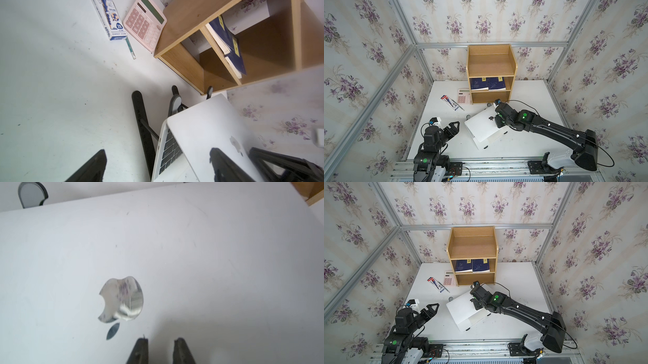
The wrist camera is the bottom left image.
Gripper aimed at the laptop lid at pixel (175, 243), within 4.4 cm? yep
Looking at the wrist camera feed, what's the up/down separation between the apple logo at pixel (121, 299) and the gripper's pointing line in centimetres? up 0.2 cm
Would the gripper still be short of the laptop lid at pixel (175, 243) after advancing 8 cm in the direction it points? nope
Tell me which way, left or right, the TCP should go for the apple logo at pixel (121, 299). left
